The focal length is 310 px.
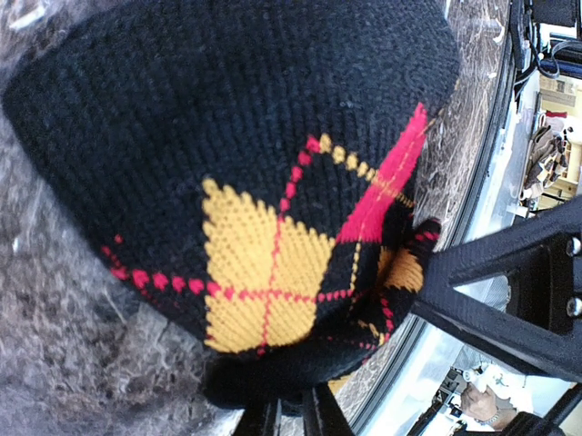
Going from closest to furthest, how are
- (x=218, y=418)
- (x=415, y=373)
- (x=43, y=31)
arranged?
(x=43, y=31) < (x=218, y=418) < (x=415, y=373)

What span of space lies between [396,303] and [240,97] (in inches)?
2.95

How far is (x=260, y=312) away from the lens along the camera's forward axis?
0.07 meters

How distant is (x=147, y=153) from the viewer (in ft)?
0.13

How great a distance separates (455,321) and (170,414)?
0.310 feet

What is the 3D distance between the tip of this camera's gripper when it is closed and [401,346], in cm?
13.3

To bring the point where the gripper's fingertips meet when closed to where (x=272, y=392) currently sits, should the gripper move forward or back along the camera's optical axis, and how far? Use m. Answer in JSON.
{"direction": "back", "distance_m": 0.019}

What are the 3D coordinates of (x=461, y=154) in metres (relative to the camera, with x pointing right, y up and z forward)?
(0.105, 0.038, 0.161)

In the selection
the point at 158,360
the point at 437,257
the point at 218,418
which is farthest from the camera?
the point at 437,257

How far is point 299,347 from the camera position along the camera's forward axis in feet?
0.25

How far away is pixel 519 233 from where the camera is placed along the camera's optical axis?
9.1 cm

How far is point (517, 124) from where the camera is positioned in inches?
12.12

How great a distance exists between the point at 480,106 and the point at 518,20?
0.15 m

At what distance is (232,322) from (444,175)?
5.36 inches

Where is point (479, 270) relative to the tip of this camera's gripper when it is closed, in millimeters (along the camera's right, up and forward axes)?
(68, 34, 5)

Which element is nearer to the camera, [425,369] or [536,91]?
[425,369]

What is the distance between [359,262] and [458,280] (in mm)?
45

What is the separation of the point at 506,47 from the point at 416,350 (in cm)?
28.0

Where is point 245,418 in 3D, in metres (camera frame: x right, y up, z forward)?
(-0.009, -0.046, 0.062)

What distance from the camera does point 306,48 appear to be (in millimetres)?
42

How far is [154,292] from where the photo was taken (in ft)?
0.15

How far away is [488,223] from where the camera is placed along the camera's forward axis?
10.99 inches

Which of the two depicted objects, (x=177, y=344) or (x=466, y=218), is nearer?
(x=177, y=344)

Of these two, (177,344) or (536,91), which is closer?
(177,344)

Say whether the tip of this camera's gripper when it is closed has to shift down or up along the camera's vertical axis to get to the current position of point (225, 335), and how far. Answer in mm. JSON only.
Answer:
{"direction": "up", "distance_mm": 29}

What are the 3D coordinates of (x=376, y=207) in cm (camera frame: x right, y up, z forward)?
(2.4, 0.3, 7.7)

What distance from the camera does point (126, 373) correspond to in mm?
57
